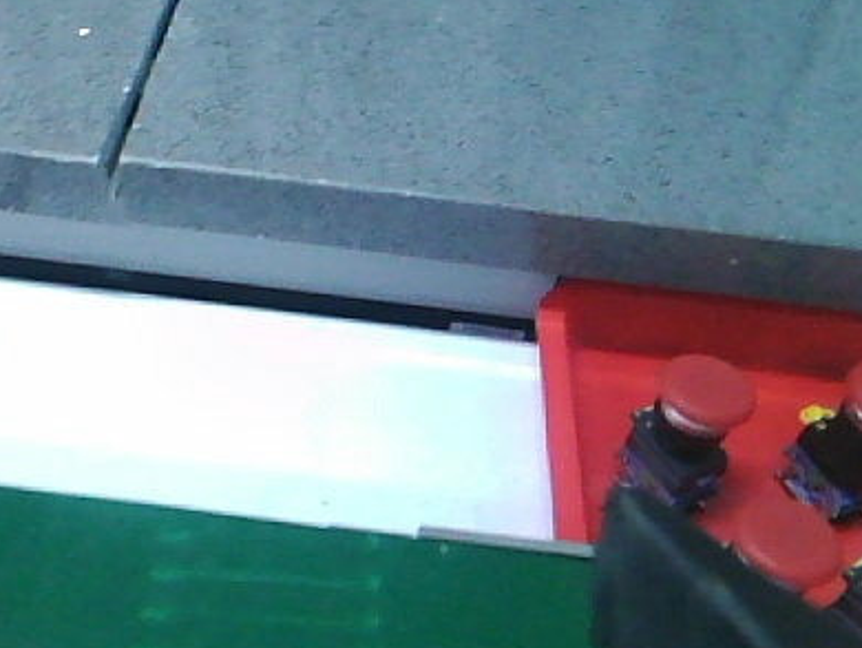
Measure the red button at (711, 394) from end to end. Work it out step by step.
Actual size ≈ 3.5 cm
Opposite edges: (659, 394), (752, 394)
Apparent size = 752 - 659 = 93 px
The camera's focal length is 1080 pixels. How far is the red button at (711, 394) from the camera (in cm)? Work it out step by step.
Distance = focal length * actual size / apparent size = 1080 * 3.5 / 93 = 40.6 cm
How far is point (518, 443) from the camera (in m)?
0.51
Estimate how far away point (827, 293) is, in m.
0.50
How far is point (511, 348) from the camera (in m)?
0.55
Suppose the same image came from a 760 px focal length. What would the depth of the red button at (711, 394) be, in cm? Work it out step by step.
Distance = focal length * actual size / apparent size = 760 * 3.5 / 93 = 28.6 cm
